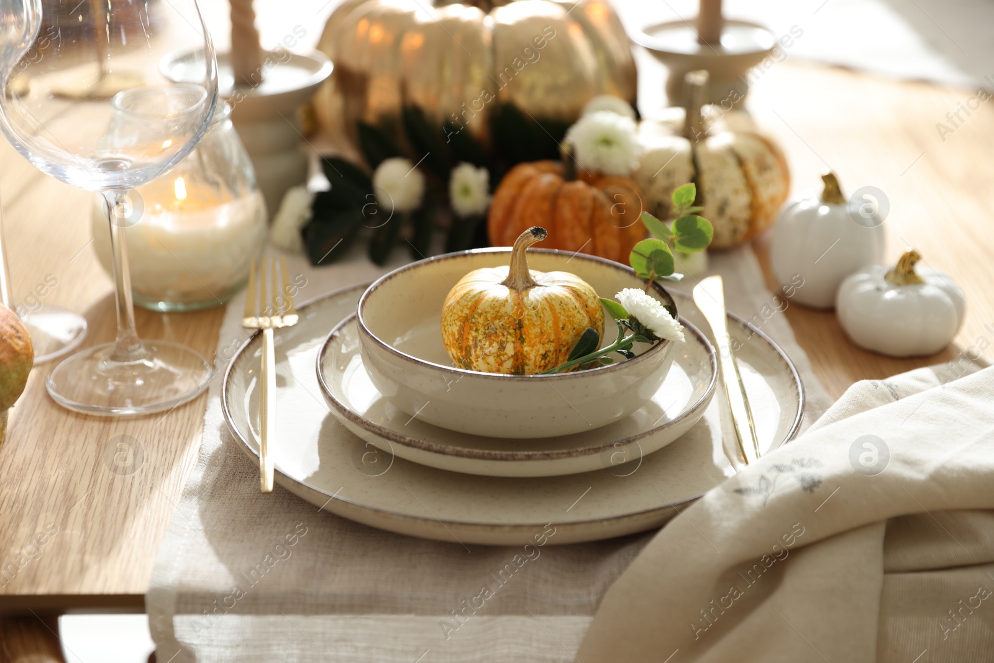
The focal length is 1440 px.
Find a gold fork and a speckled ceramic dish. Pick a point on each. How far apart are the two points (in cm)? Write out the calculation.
Gold fork: at (268, 374), depth ≈ 68.7 cm
Speckled ceramic dish: at (476, 496), depth ≈ 61.9 cm
Offset in the image plane ≈ 11.3 cm
Depth offset = 68.7 - 61.9 = 6.8 cm
Distance = √(offset in the image plane² + depth offset²) = √(11.3² + 6.8²) = 13.2 cm
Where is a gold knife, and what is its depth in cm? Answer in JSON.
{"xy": [728, 365], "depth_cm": 69.9}
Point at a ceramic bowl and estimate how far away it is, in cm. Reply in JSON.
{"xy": [491, 394], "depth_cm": 60.9}
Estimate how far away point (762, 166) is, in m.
0.950
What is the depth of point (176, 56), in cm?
68.5
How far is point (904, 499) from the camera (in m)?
0.580
